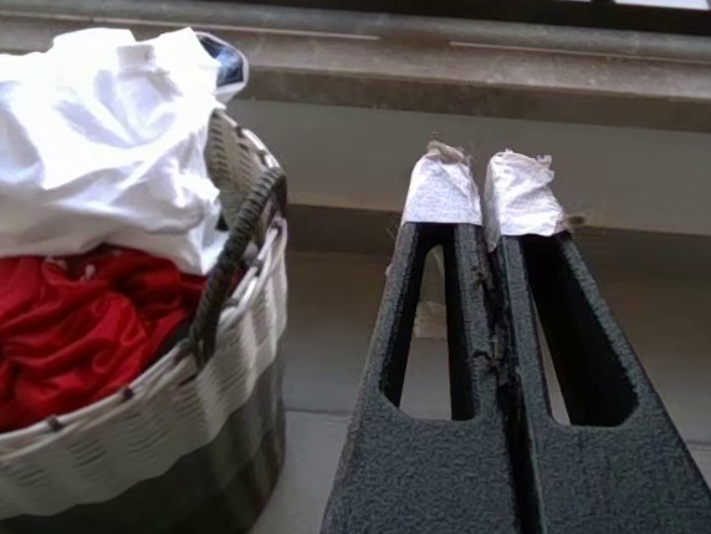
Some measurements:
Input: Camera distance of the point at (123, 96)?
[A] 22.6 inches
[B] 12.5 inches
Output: A
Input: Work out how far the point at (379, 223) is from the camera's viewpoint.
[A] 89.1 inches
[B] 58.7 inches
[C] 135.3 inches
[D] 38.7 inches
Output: D
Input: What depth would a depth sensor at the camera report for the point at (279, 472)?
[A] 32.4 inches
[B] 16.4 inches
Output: A
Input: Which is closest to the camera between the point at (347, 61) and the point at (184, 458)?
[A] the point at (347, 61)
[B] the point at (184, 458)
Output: B
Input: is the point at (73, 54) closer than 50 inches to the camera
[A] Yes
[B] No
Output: A
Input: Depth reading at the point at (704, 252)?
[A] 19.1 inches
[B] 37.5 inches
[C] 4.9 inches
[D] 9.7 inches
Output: B
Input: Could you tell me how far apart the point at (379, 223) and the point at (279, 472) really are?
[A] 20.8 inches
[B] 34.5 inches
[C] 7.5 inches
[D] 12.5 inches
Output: D
